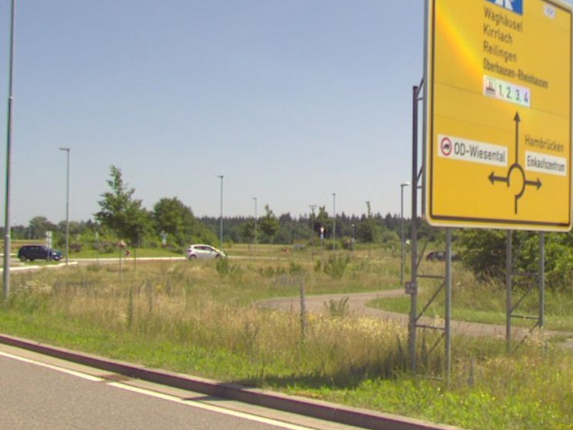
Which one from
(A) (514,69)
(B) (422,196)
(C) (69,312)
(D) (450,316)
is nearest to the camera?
(B) (422,196)

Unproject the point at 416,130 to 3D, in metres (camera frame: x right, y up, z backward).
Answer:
(1.51, 0.95, -8.79)

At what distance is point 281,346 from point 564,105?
5094 millimetres

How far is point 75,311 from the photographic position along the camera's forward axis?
1795cm

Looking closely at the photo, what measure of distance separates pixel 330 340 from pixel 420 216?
3.59 metres

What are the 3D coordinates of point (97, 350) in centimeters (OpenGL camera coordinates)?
(-266, -188, -1127)

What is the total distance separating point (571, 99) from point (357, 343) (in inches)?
171

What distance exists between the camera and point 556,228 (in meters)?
9.73

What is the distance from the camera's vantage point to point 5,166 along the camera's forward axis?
1766cm

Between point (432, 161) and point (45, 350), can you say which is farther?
point (45, 350)

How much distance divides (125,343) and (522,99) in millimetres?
6769

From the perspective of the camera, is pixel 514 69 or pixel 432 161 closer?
pixel 432 161

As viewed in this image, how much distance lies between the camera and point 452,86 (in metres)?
8.45

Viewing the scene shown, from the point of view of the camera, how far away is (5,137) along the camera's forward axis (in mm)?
17686

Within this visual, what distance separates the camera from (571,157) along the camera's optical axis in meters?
10.0

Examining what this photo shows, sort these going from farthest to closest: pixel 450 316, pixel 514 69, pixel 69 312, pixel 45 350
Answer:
pixel 450 316 → pixel 69 312 → pixel 45 350 → pixel 514 69

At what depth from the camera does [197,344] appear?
11.4 m

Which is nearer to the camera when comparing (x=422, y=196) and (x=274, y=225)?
(x=422, y=196)

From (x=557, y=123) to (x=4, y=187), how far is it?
12454mm

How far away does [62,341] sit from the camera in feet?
40.2

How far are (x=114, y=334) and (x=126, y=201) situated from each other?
24.8m

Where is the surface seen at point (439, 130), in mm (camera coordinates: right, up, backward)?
(1696, 901, -8325)

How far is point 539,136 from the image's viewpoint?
968cm
